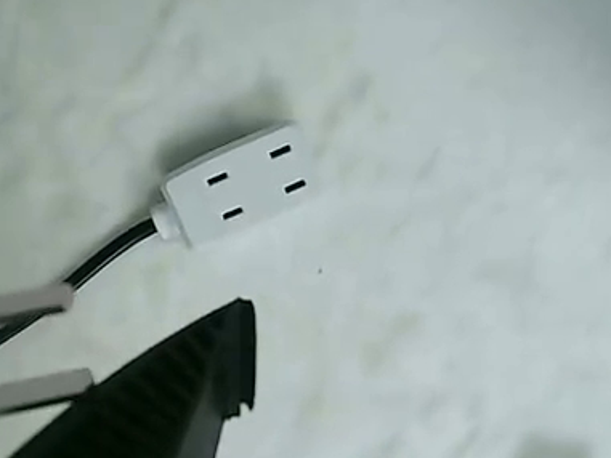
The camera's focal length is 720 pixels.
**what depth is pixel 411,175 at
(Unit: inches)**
10.3 inches

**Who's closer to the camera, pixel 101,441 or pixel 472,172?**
pixel 101,441

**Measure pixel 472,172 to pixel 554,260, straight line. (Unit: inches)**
1.8 inches

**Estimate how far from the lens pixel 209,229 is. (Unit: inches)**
9.5 inches

